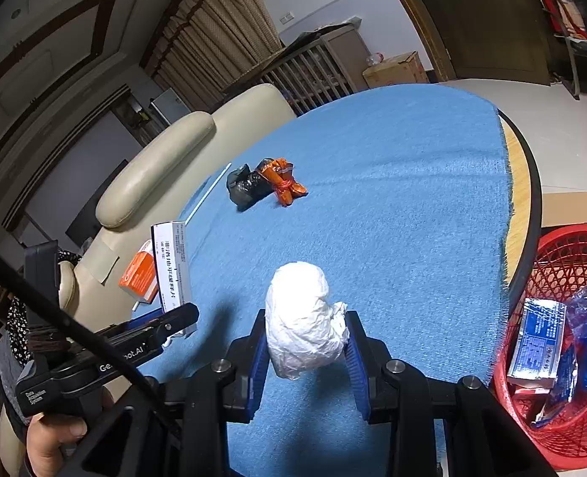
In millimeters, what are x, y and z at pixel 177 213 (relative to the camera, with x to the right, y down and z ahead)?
(-384, -84, 791)

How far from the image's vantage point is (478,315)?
14.7 centimetres

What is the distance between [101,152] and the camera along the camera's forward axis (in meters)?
3.210

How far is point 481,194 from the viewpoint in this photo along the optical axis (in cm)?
21.0

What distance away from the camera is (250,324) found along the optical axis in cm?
27.9

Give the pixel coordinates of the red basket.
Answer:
[575, 255]

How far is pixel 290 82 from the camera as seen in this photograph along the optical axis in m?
2.068

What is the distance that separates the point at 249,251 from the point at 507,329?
341 millimetres

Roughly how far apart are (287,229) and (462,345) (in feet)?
0.895

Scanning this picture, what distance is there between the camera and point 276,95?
1.002 m

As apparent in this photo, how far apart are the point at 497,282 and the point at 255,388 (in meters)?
0.186

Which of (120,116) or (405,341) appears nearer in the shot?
(405,341)

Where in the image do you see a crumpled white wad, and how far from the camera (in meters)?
(303, 321), 0.098 meters

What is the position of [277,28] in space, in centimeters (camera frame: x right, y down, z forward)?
(-21.4, -236.3, 219.6)

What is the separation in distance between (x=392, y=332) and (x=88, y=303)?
2.683ft

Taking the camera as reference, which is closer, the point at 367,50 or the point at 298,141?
the point at 298,141

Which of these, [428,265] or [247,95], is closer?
[428,265]

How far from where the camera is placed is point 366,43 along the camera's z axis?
192.7cm

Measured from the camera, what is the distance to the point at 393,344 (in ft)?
0.575
